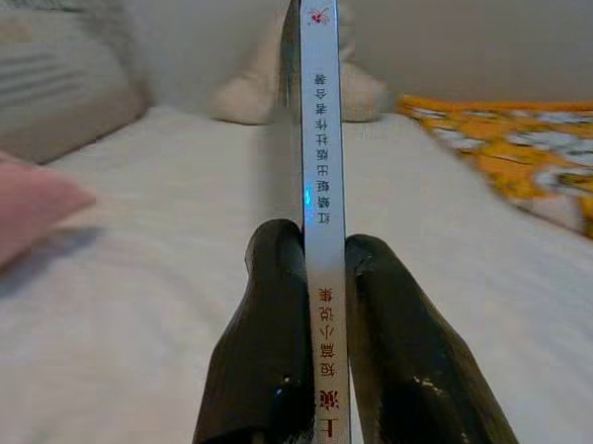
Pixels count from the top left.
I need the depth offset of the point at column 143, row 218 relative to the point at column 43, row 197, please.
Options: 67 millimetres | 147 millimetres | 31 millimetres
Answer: 147 millimetres
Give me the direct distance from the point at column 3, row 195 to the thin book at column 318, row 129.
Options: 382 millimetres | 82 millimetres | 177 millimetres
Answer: 382 millimetres
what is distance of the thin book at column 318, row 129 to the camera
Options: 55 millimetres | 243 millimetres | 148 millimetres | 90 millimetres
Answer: 90 millimetres
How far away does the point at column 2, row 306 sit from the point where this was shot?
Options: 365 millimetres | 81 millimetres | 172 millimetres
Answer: 365 millimetres
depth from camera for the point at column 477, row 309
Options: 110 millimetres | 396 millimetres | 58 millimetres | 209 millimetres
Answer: 396 millimetres
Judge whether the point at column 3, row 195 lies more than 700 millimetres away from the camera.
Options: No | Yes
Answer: No
